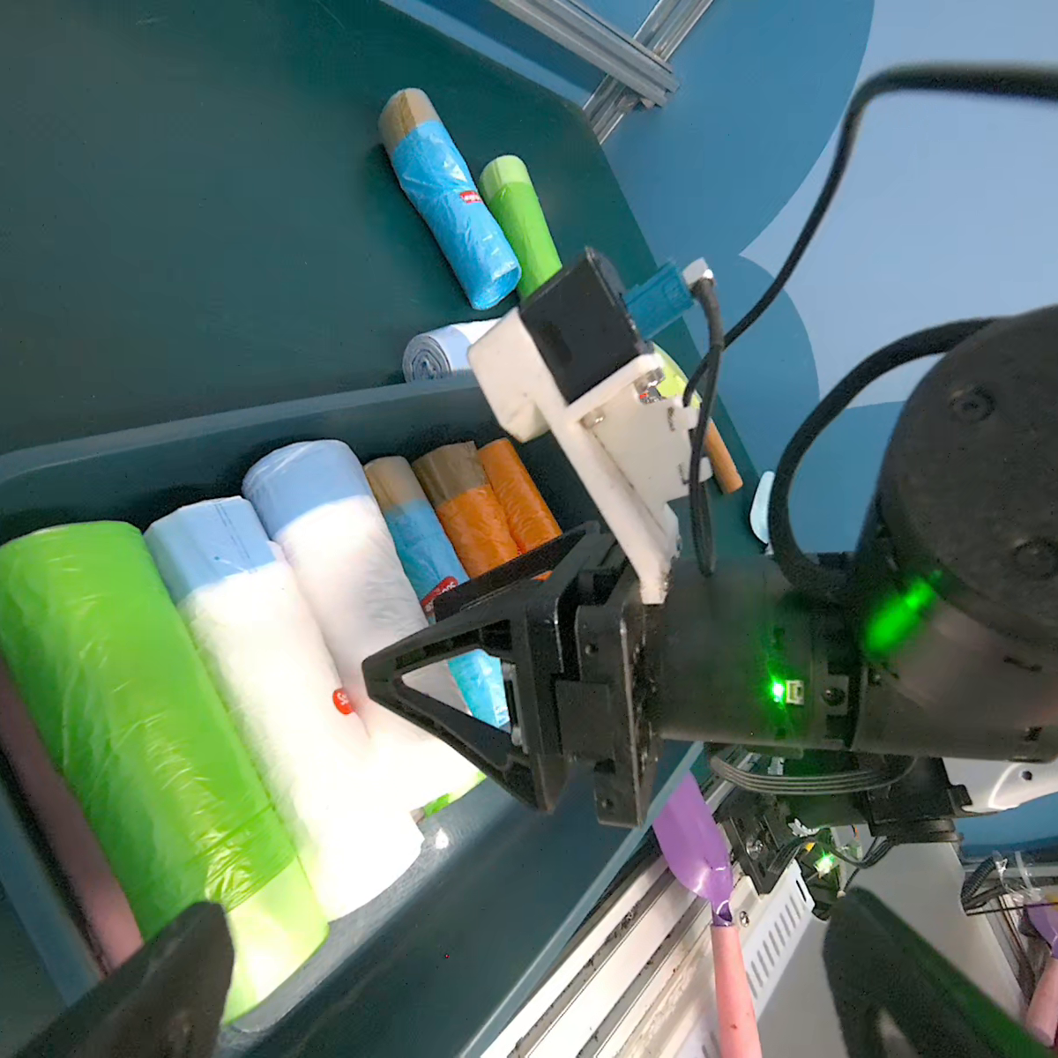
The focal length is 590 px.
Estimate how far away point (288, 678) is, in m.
0.207
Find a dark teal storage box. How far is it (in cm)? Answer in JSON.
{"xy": [431, 964], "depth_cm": 26.2}
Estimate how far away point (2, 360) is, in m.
0.256
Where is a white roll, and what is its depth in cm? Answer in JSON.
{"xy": [231, 582], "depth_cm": 20.6}
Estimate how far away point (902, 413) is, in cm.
12.5
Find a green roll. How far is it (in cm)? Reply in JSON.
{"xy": [85, 622], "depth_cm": 17.2}
